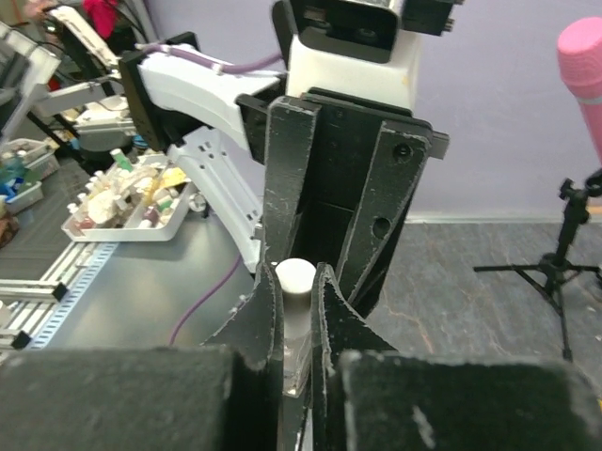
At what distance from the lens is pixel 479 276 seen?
2.110ft

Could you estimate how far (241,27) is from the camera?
65.0 cm

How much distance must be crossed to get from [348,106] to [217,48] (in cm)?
58.5

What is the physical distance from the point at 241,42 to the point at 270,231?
57.9 centimetres

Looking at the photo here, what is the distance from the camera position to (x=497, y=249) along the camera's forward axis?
0.678 m

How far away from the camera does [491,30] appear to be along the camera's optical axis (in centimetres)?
58.9

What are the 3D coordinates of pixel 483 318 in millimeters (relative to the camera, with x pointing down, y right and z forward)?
(136, 265, 586)

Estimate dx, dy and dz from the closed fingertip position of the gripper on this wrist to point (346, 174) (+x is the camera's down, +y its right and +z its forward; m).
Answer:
(-0.041, 0.022, 0.041)

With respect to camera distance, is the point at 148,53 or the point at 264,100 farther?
the point at 148,53

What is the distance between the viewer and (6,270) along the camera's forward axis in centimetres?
213.0

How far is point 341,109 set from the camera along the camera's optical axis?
0.574 feet

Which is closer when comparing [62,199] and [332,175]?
[332,175]

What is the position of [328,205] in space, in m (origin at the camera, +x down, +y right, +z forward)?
(-0.010, 0.014, 0.202)

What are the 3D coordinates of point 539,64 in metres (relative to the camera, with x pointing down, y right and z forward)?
(-0.244, 0.361, 0.607)

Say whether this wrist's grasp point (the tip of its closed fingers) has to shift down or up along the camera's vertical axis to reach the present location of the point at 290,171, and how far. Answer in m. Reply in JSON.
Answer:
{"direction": "up", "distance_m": 0.041}

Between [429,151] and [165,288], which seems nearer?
[429,151]

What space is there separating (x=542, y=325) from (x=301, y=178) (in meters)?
0.536

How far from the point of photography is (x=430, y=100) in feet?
2.211

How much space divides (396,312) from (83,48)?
44.09 inches

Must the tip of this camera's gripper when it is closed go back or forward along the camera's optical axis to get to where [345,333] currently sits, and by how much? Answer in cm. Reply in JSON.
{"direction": "back", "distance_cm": 6.5}

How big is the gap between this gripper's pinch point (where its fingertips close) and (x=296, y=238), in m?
0.042

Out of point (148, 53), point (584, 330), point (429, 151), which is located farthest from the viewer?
point (584, 330)

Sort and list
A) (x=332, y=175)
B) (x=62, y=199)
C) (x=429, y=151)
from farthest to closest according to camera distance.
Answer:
1. (x=62, y=199)
2. (x=332, y=175)
3. (x=429, y=151)

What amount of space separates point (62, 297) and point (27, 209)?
218.7 cm

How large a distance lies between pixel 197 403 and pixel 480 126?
0.756m

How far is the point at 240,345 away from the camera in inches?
3.05

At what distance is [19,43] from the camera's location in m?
0.602
